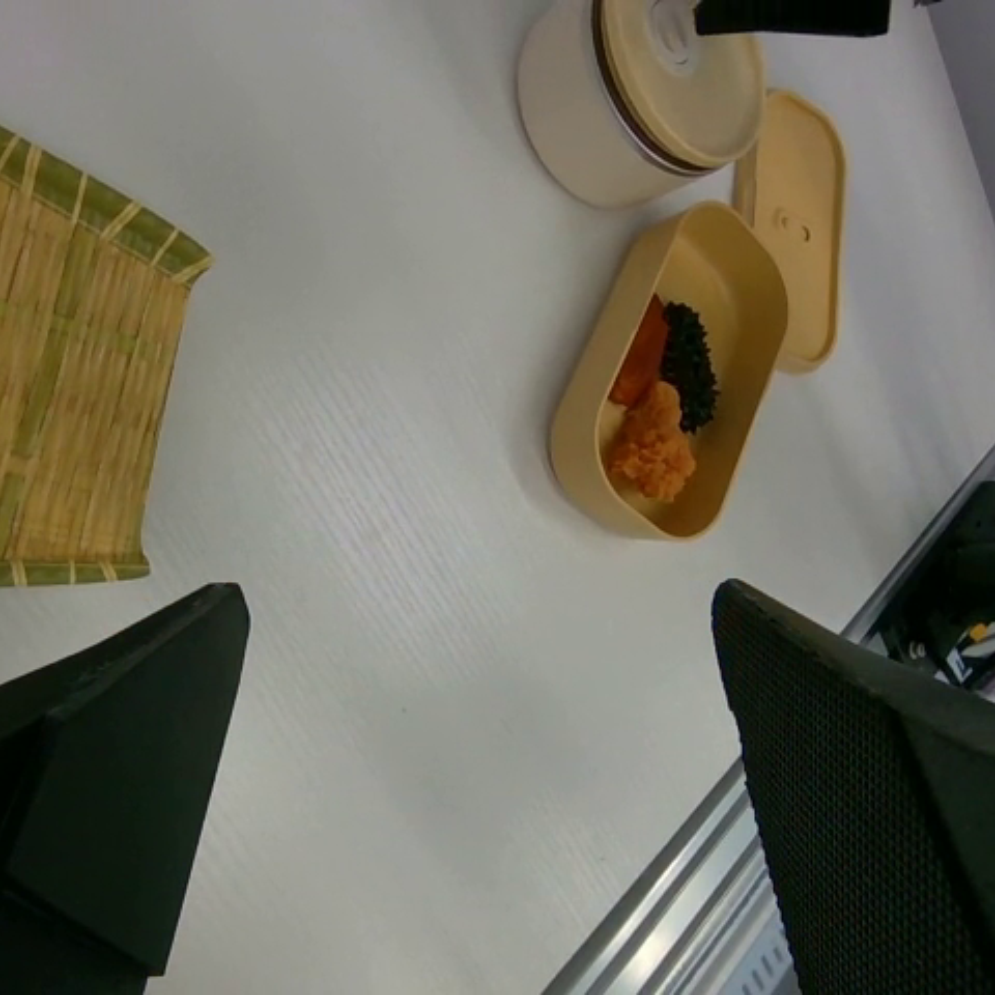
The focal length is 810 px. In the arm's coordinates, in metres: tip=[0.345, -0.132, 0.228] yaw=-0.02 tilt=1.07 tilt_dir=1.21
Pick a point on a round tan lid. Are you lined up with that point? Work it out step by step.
Round tan lid: at (693, 88)
Going straight down, the gripper lands at: (206, 592)
Gap right in the picture ≈ 0.208 m
Gap up in the picture ≈ 0.247 m
Picture right, in the arm's axes = (cos(yaw), sin(yaw)) = (cos(-0.02), sin(-0.02)) = (1.000, -0.020)
Picture up, in the arm's axes = (-sin(yaw), cos(yaw)) = (0.020, 1.000)
Move = gap right × picture right + gap up × picture up = 0.208 × (1.000, -0.020) + 0.247 × (0.020, 1.000) = (0.213, 0.243) m
Target = tip + move = (0.345, -0.132) + (0.213, 0.243) = (0.558, 0.111) m
Distance to move = √(0.213² + 0.243²) = 0.323 m
Lined up (within 0.02 m)? 0.323 ≥ 0.02, so no
